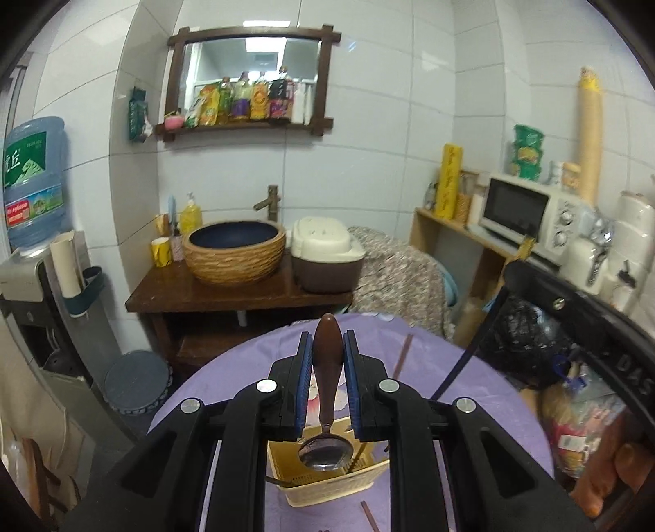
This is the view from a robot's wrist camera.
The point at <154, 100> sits 67.1 cm from the camera.
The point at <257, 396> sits 7.1 cm from the camera.
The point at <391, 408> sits 7.0 cm from the camera.
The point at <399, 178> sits 118.1 cm from the camera.
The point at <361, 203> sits 119.8 cm from the camera.
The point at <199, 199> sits 99.1 cm from the camera.
